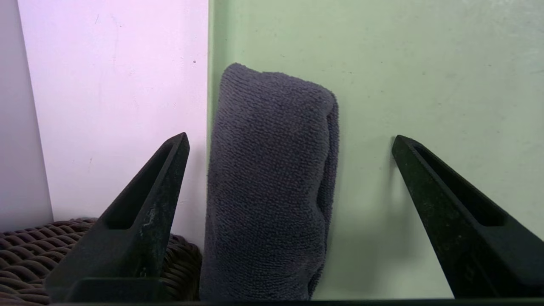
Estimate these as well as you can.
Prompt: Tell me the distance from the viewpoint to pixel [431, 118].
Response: 10.8 centimetres

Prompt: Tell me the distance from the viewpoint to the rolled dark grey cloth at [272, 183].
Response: 9.4 centimetres

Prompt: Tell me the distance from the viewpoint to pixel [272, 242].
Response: 9.9 centimetres

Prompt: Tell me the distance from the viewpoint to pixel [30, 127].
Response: 19.9 centimetres

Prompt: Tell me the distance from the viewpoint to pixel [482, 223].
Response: 7.8 centimetres

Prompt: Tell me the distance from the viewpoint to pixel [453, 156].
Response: 10.9 centimetres

